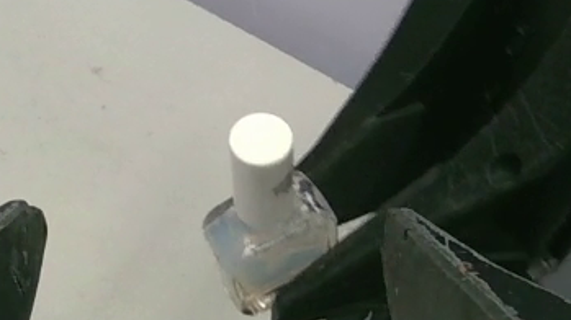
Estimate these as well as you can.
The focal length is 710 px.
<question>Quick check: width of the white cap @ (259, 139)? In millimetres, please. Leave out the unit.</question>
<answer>14</answer>
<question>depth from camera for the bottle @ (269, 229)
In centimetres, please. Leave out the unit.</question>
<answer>19.0</answer>
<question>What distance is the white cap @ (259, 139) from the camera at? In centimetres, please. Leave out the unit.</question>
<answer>16.9</answer>
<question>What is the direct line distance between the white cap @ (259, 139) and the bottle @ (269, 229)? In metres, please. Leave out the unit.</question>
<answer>0.032</answer>
